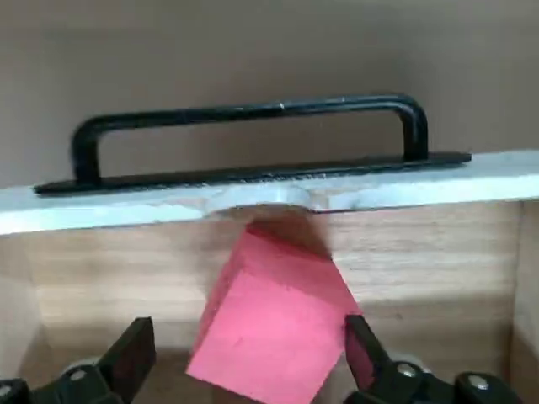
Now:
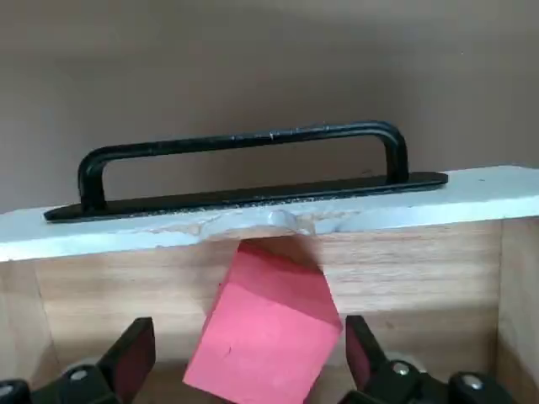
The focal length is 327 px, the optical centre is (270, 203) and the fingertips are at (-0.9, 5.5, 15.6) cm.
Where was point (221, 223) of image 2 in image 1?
[226, 198]
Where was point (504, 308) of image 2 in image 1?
[519, 299]
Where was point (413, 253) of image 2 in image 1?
[426, 240]
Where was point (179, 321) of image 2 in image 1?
[180, 307]
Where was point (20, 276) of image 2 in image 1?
[9, 255]
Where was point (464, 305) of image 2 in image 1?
[478, 296]
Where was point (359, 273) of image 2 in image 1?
[370, 260]
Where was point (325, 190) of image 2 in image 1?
[339, 167]
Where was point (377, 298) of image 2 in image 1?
[388, 287]
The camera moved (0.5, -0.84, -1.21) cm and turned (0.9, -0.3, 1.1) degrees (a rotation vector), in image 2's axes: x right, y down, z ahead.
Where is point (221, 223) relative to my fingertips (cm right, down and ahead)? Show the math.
Match in image 1: (226, 198)
Lens distortion: small
With the camera's turn undone = (226, 198) rotated by (-0.9, 0.3, -1.1) degrees = (228, 204)
Disparity in y = 204 - 223 = -19 px
Pixels from centre = 204 - 203 = 1 px
Depth = (focal length * move down - pixels from centre * move ahead) / disparity = (327 * (-0.84) - 1 * (-1.21)) / (-19) = (-274.68 - (-1.21)) / (-19) = -273.47 / (-19) = 14.4 cm
Right of the camera = (x - centre x) * depth / focal length = (221 - 270) * 14.4 / 327 = -2.2 cm
Down from the camera = (y - centre y) * depth / focal length = (223 - 203) * 14.4 / 327 = 0.9 cm
Offset = (right, down, depth) - fingertips = (-2.2, 0.9, 14.4) - (-0.9, 5.5, 15.6) = (-1.3, -4.6, -1.2) cm
Between the fingers? no
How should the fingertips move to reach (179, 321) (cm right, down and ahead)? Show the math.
Match in image 1: (180, 307)
Lens distortion: small
With the camera's turn undone = (180, 307) rotated by (-0.9, 0.3, -1.1) degrees = (183, 314)
Disparity in y = 314 - 321 = -7 px, too small to triangulate
Estimated depth ~ 22.3 cm
Right of the camera = (x - centre x) * depth / focal length = (179 - 270) * 22.3 / 327 = -6.2 cm
Down from the camera = (y - centre y) * depth / focal length = (321 - 203) * 22.3 / 327 = 8.0 cm
Offset = (right, down, depth) - fingertips = (-6.2, 8.0, 22.3) - (-0.9, 5.5, 15.6) = (-5.3, 2.5, 6.7) cm
Between the fingers? no
